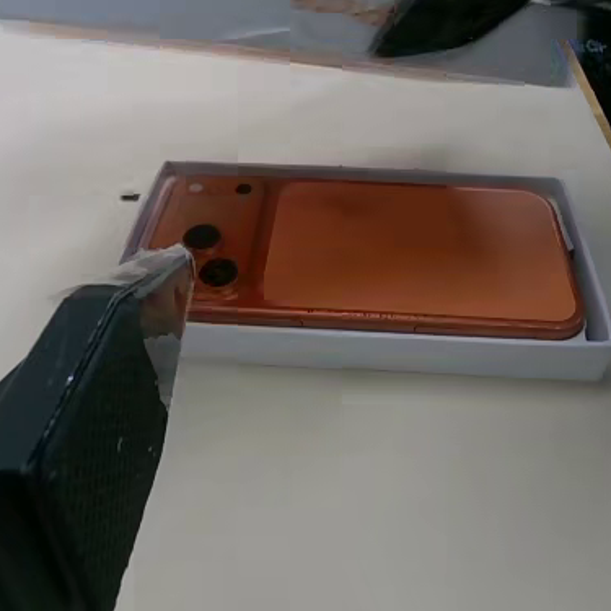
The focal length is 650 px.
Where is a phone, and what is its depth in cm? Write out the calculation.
Position in the image: (294, 250)
Opposite edges: (142, 241), (568, 262)
Size in the image = sqrt((568 - 142)^2 + (262 - 241)^2) = 427 px
True size: about 16.3 cm
Distance = focal length * true size / size in the image = 650 * 16.3 / 427 = 24.8 cm
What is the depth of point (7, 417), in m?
0.06
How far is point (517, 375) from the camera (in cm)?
22.1
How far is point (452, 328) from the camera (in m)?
0.22
